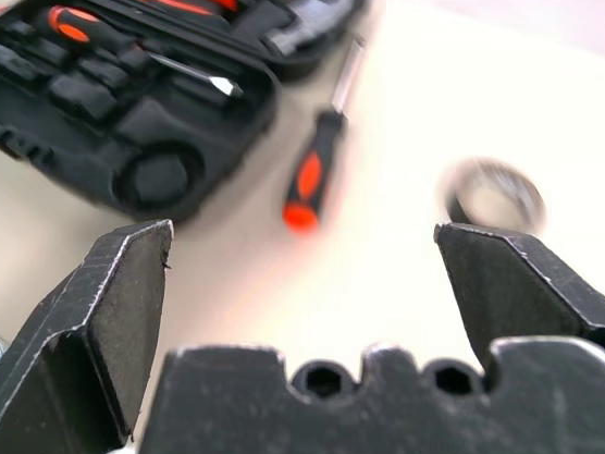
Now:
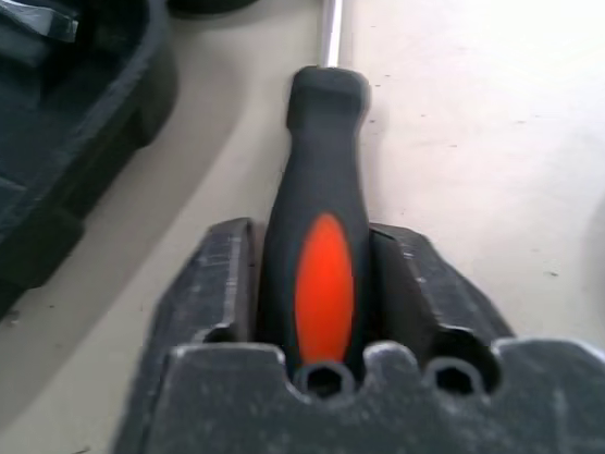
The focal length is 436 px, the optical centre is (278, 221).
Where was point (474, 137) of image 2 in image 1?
[396, 144]
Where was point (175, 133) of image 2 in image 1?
[274, 135]
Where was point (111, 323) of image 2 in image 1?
[251, 199]
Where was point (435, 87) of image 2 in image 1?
[383, 124]
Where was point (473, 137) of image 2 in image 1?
[396, 144]
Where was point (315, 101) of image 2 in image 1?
[331, 125]
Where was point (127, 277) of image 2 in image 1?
[257, 185]
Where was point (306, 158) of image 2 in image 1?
[326, 144]
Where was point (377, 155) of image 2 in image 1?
[355, 148]
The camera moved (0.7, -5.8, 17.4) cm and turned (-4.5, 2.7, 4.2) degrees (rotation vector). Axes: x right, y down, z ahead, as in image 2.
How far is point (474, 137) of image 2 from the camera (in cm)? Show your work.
In image 1: (396, 144)
Lens distortion: small
Corrected for the turn = (396, 144) rotated by (4.5, -2.7, -4.2) degrees = (369, 101)
Shift in x = 369 − 474 = -105 px
Pixels from centre = 369 − 278 = 91 px
Depth = (focal length × move right − pixels from centre × move ahead) / shift = (436 × 0.7 − 91 × 17.4) / (-105) = (305.2 − 1583.4) / (-105) = -1278.2 / (-105) = 12.2 cm
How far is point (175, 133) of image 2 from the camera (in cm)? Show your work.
In image 1: (274, 135)
Lens distortion: small
Corrected for the turn = (274, 135) rotated by (4.5, -2.7, -4.2) degrees = (245, 100)
Shift in x = 245 − 175 = 70 px
Pixels from centre = 245 − 278 = -33 px
Depth = (focal length × move right − pixels from centre × move ahead) / shift = (436 × 0.7 − (-33) × 17.4) / 70 = (305.2 − (-574.2)) / 70 = 879.4 / 70 = 12.6 cm
